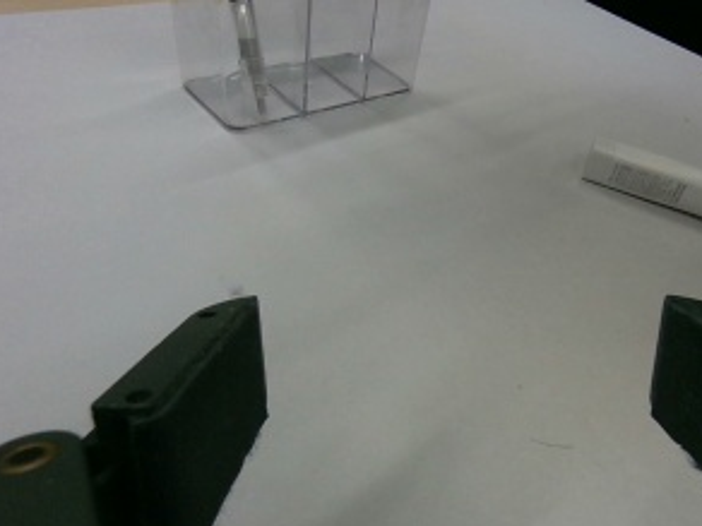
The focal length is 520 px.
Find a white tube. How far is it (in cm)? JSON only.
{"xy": [671, 186], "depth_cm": 27.7}
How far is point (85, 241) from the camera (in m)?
0.195
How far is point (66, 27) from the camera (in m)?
0.311
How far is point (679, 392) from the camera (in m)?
0.089
